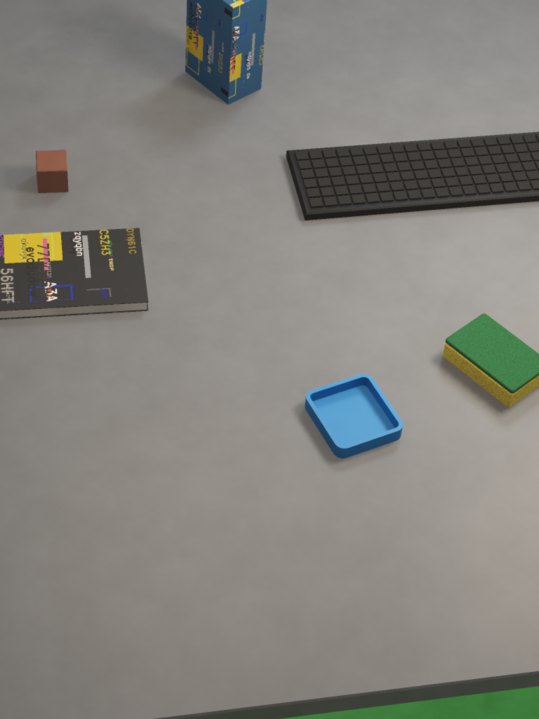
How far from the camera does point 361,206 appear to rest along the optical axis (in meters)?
1.96

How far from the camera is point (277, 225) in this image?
1948 mm

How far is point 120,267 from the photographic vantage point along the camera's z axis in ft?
6.09

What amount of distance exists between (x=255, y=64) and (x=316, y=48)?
0.15 meters

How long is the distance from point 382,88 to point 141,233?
0.46 metres

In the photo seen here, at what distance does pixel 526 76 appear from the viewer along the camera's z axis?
2198mm

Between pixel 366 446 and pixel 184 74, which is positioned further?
pixel 184 74

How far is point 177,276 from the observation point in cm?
187.3

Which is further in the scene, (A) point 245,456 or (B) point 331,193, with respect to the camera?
(B) point 331,193

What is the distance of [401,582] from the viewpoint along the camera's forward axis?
158.4 centimetres

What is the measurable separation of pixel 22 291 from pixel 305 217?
38.5 centimetres

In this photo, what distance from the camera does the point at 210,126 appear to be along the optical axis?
2.08m

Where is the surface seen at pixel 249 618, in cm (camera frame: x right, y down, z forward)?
(-2.1, 26.7, 154.2)

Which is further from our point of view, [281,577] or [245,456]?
[245,456]

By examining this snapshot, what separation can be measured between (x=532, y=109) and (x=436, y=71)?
0.506 feet

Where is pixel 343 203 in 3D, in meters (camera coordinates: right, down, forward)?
(0.097, -0.203, 1.959)

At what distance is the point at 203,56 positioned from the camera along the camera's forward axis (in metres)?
2.10
